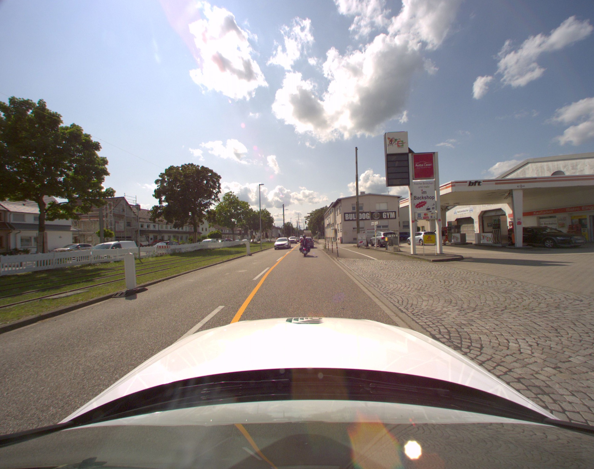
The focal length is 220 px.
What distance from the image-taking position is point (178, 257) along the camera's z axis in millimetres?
20975

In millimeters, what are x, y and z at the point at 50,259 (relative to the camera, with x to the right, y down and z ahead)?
(-14482, 1485, 12823)

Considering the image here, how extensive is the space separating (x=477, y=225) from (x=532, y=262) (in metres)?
24.7

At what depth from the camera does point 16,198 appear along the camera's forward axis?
13580mm

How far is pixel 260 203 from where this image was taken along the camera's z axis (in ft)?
98.1

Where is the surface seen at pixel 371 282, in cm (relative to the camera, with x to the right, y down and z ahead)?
(217, 150, 685)

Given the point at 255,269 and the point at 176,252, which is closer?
the point at 255,269

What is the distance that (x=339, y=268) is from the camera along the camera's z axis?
10283 mm

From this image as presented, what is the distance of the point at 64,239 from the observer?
30.2 m

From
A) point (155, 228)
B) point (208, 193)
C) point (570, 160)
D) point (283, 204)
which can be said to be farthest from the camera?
point (283, 204)

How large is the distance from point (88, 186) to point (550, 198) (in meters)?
36.8

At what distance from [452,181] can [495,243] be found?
6.78 metres

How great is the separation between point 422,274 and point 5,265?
1897 cm

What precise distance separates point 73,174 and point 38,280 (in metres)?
7.83

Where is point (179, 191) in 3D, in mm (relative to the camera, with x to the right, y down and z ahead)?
(-15814, -5393, 28865)

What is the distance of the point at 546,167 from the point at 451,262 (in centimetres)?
2085

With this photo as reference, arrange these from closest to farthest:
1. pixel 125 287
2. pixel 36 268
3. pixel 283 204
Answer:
1. pixel 125 287
2. pixel 36 268
3. pixel 283 204

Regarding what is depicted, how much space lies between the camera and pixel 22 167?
522 inches

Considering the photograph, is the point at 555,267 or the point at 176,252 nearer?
the point at 555,267

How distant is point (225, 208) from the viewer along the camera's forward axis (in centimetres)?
4593

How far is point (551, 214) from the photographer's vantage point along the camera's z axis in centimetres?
2054

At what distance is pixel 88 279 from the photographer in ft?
31.7

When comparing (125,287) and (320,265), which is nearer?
(125,287)
